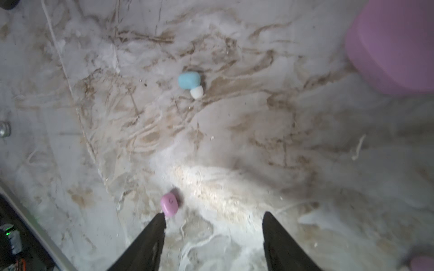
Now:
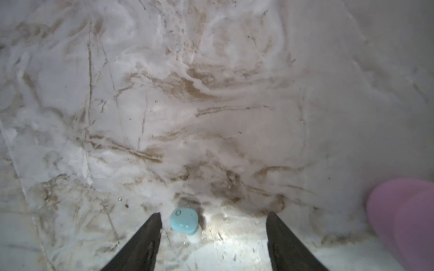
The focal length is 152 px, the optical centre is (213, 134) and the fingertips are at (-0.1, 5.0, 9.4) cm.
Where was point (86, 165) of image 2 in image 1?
[115, 58]
